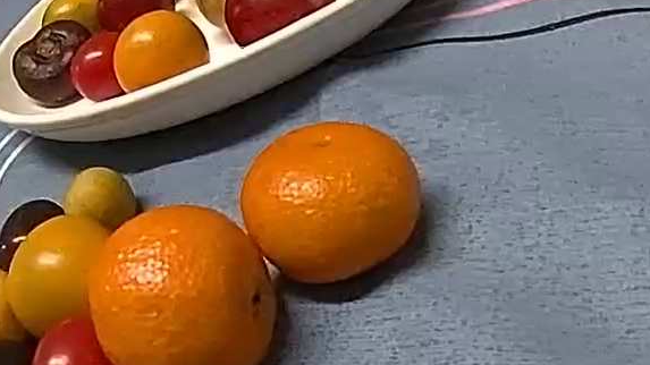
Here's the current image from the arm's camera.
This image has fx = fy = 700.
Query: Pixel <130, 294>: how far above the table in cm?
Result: ~3.5 centimeters
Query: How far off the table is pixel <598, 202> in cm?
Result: ~0.0 centimeters
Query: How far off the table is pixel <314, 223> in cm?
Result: ~2.4 centimeters
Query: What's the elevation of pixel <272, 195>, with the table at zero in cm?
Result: ~2.9 centimeters
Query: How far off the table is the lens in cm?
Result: ~12.6 centimeters
